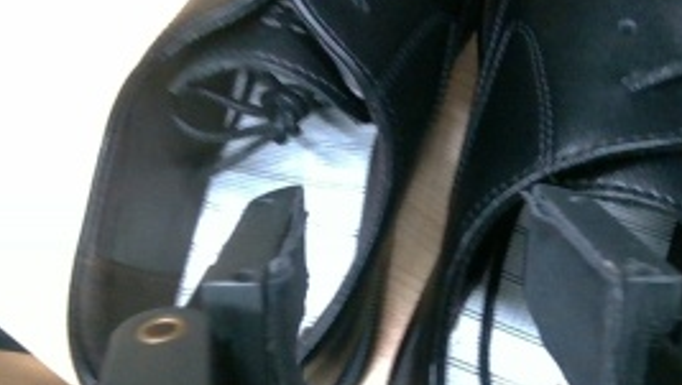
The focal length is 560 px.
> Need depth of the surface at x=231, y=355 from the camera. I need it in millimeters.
73 millimetres, roughly.
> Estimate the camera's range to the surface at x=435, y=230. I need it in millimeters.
Maybe 211 millimetres.
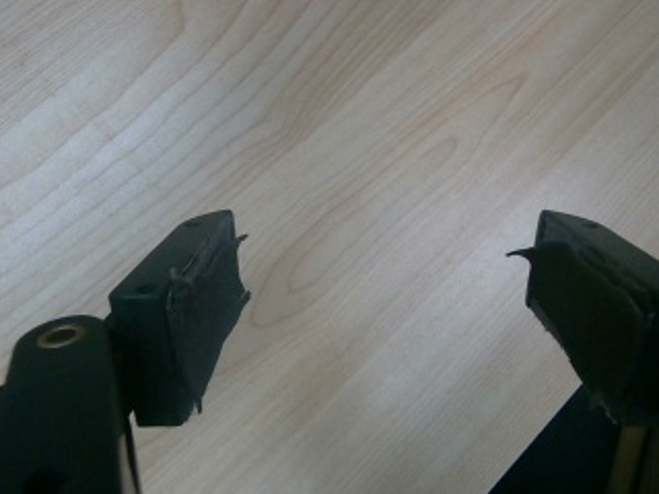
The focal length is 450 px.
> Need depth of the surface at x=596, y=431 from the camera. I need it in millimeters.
285 millimetres, roughly.
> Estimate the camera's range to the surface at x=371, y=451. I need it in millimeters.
Maybe 197 millimetres.
